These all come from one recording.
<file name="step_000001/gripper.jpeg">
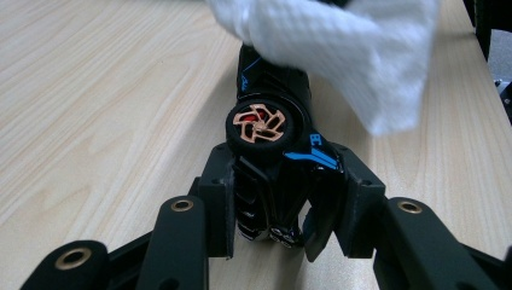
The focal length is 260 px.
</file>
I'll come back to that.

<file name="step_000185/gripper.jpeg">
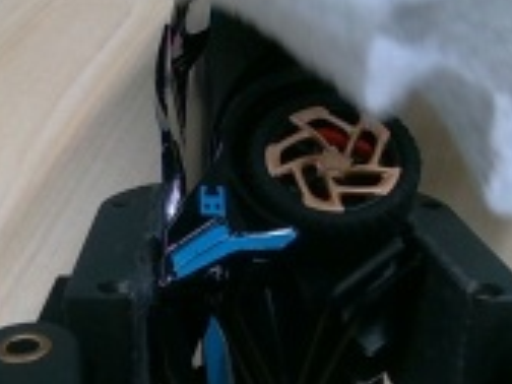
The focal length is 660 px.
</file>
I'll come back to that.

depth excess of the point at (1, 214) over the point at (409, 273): 2.9 inches.
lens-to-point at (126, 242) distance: 3.3 inches.
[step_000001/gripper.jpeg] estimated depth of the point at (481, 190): 5.6 inches.
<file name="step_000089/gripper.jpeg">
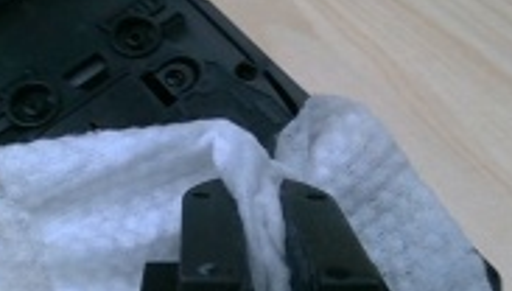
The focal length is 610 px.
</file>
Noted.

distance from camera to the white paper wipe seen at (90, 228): 3.5 inches.
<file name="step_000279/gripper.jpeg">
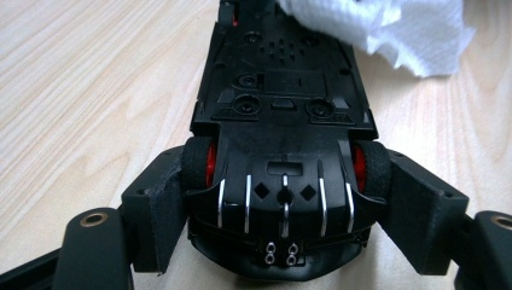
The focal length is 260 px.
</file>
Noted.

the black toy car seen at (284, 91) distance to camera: 3.6 inches.
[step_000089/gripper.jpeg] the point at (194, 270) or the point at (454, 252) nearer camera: The point at (194, 270).
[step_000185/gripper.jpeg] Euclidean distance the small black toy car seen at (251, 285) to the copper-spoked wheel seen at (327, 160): 0.8 inches.
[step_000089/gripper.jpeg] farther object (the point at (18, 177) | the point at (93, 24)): The point at (93, 24).
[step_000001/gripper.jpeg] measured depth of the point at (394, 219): 2.5 inches.
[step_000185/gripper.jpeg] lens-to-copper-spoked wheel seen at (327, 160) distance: 3.5 inches.
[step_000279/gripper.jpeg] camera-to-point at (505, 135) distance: 4.9 inches.
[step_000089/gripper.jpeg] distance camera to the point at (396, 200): 4.0 inches.
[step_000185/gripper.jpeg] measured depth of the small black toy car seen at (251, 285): 3.3 inches.
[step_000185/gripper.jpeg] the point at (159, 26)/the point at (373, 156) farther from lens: The point at (159, 26).
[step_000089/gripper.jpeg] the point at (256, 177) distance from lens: 3.6 inches.
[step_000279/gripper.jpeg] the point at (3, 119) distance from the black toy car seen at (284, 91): 6.8 inches.
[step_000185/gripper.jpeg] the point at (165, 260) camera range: 3.4 inches.
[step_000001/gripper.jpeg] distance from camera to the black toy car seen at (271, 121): 3.5 inches.
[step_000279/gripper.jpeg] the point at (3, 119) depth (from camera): 6.1 inches.
